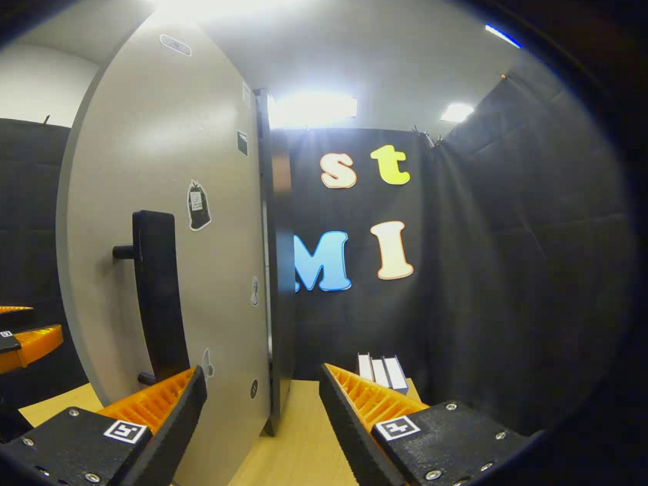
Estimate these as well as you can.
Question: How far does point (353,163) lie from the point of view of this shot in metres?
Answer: 1.292

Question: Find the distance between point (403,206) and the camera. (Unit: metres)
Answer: 1.147

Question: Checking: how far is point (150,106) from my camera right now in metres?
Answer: 0.134

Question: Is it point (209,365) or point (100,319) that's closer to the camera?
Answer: point (100,319)

